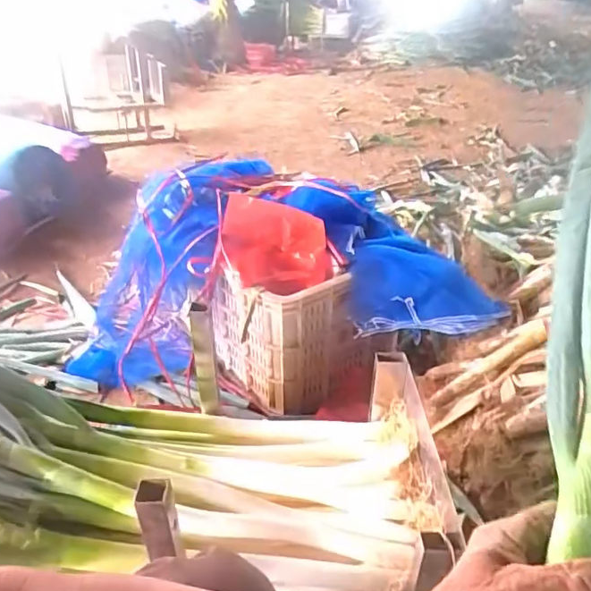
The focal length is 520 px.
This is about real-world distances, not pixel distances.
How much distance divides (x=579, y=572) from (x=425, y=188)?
6.993ft

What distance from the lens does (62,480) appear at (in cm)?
53.4

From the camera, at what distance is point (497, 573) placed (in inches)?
10.49

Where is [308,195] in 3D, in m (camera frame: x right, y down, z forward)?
(0.028, -0.208, 1.090)

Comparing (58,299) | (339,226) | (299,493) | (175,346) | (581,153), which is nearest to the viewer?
(581,153)

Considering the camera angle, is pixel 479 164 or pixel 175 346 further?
pixel 479 164

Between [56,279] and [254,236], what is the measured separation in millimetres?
855

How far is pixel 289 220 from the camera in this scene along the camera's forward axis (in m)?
1.033

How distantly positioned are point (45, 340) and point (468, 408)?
102.6cm

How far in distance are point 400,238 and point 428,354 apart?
1.089 ft

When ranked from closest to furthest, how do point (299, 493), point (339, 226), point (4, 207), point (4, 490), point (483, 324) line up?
point (4, 490) < point (299, 493) < point (483, 324) < point (339, 226) < point (4, 207)

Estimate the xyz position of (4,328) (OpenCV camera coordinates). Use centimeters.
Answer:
(-75.8, 8.6, 136.0)

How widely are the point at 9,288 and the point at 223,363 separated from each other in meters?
0.823

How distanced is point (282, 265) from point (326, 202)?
0.159 m

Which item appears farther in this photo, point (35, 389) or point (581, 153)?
point (35, 389)

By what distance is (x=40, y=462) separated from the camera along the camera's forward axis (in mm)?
539

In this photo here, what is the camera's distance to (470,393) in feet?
2.986

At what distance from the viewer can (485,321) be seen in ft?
3.061

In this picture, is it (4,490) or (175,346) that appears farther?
(175,346)

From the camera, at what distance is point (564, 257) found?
0.362 metres

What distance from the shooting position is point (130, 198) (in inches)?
84.13

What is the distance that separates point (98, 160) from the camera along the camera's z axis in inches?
91.30

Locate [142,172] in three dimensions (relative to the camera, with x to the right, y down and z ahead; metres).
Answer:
(-0.769, -0.621, 2.642)
